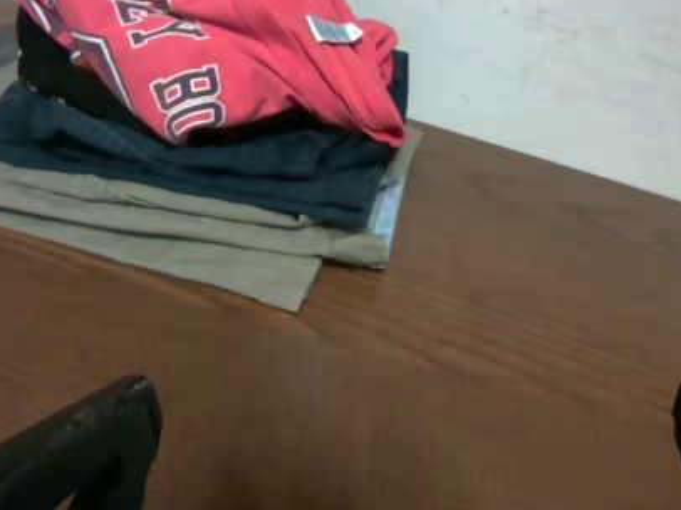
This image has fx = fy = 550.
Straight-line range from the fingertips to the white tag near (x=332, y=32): 33.1 centimeters.
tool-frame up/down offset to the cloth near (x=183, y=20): Up 2.8 centimeters.
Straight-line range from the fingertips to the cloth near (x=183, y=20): 33.2 centimeters.
